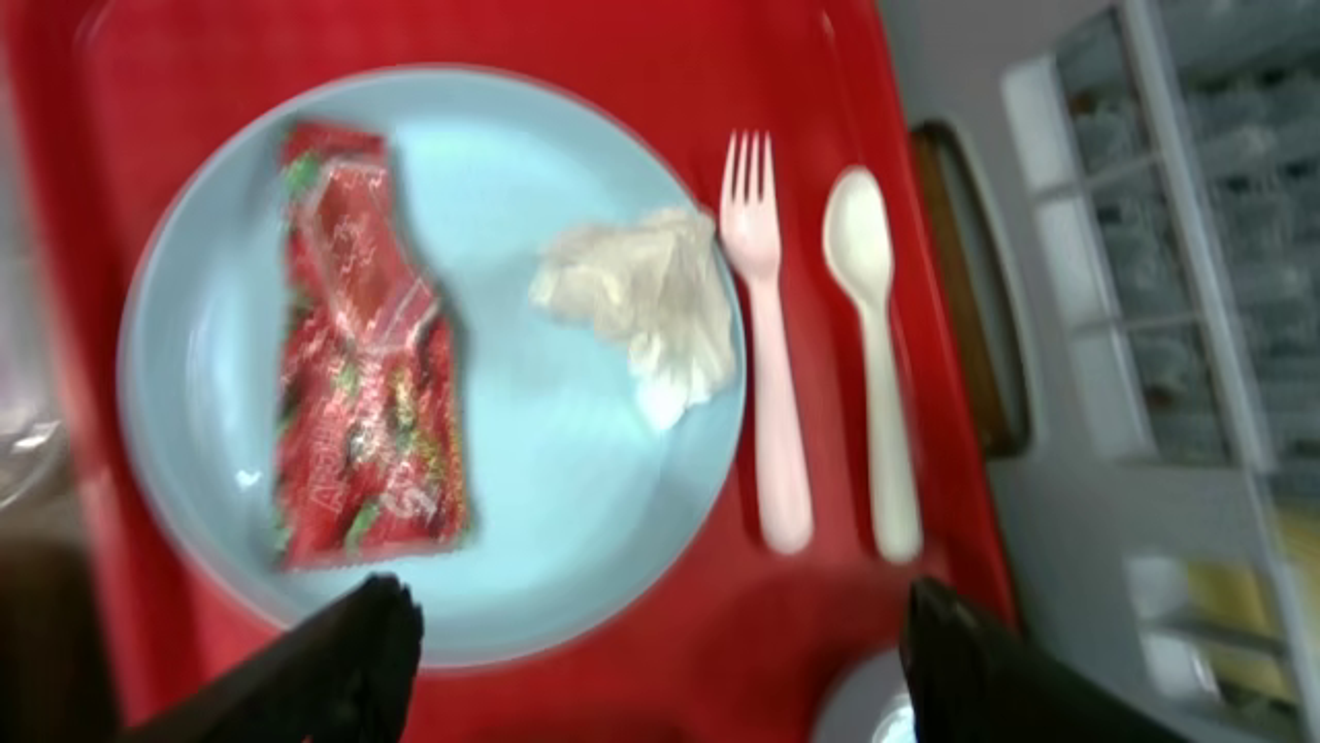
The overall length of the red crinkled wrapper works out to 13.3 centimeters.
Judging by eye, the red crinkled wrapper is 20.3 centimeters from the camera.
The distance between the lens and the light-blue plate is 23.3 centimeters.
For the red crinkled wrapper, the width is 4.9 centimeters.
